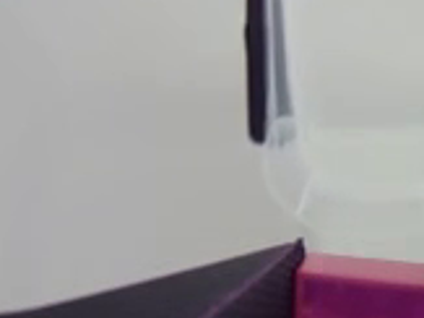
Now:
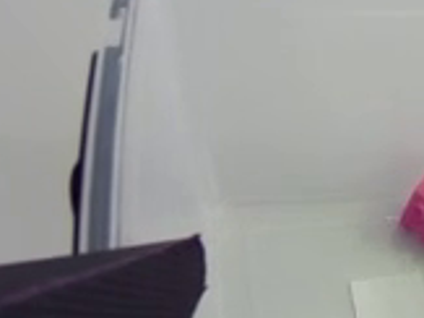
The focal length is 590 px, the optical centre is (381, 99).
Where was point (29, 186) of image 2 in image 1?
[145, 117]
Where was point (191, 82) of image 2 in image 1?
[303, 10]
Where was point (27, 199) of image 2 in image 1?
[149, 127]
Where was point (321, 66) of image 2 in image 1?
[399, 1]
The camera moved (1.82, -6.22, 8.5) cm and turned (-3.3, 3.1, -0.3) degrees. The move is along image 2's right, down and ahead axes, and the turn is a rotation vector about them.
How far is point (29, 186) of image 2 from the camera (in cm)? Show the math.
Match in image 1: (145, 117)
Lens distortion: too large to triangulate
Depth ≈ 30.1 cm
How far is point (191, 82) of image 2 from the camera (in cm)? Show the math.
Match in image 1: (303, 10)
Lens distortion: too large to triangulate
Depth ≈ 23.8 cm
